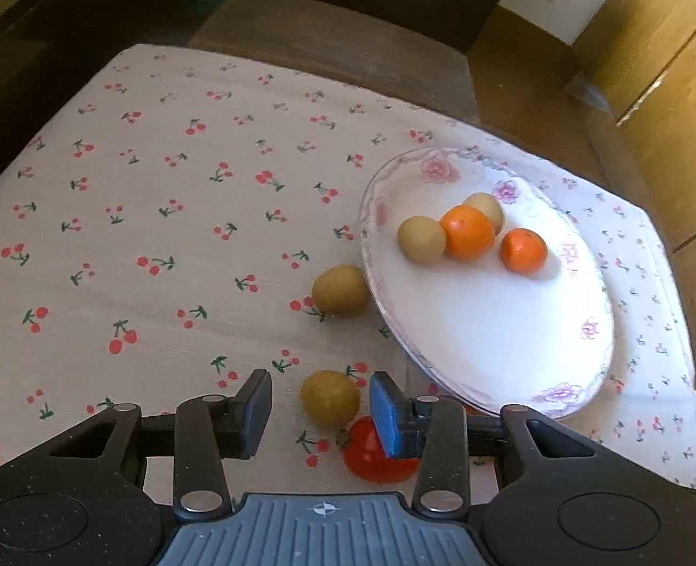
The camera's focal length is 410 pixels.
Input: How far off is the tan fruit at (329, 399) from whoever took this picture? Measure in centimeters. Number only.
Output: 16.5
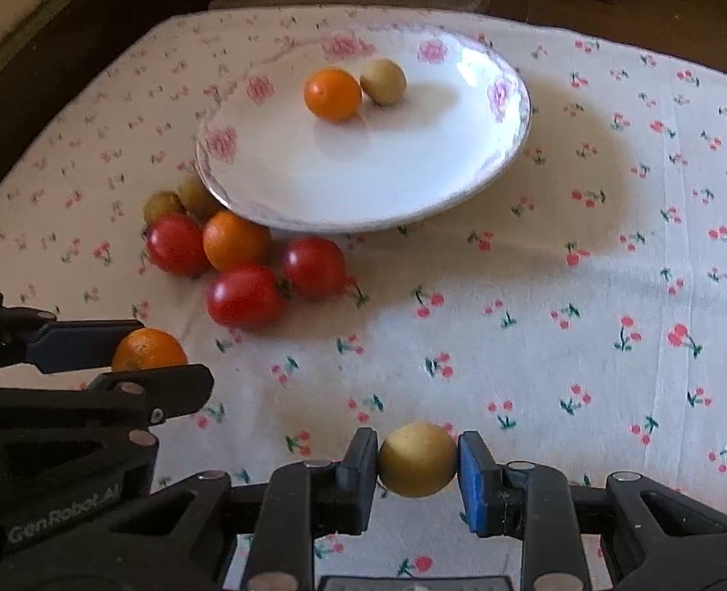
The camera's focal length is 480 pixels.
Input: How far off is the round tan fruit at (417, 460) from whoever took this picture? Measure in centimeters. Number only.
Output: 12.9
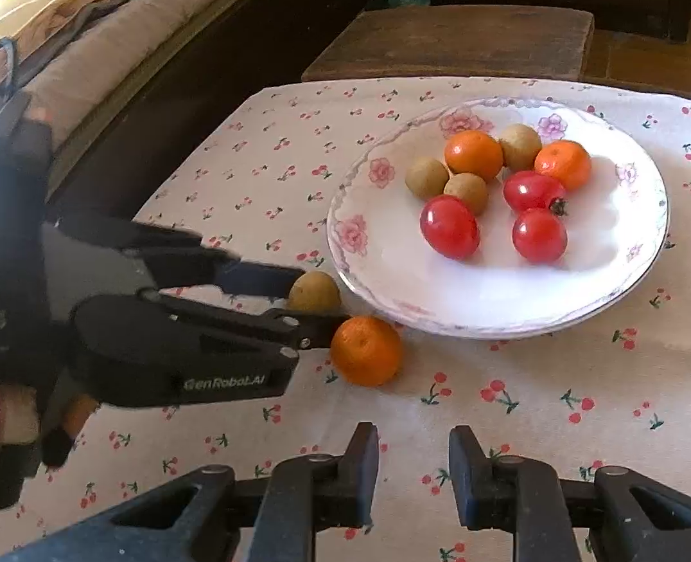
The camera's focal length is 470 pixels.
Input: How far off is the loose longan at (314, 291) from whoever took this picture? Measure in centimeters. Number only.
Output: 25.1
